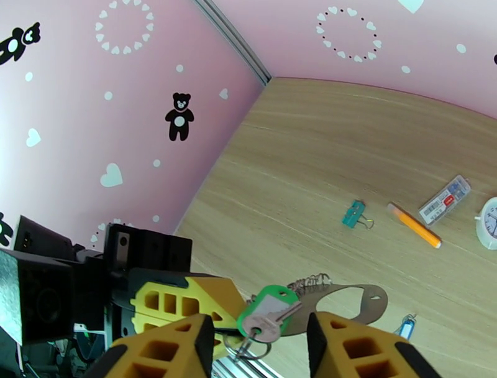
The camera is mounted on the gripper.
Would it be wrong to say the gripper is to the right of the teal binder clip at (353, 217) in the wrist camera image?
yes

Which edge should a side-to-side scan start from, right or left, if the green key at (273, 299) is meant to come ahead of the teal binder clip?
left

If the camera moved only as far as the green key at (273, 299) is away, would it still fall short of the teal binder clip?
yes

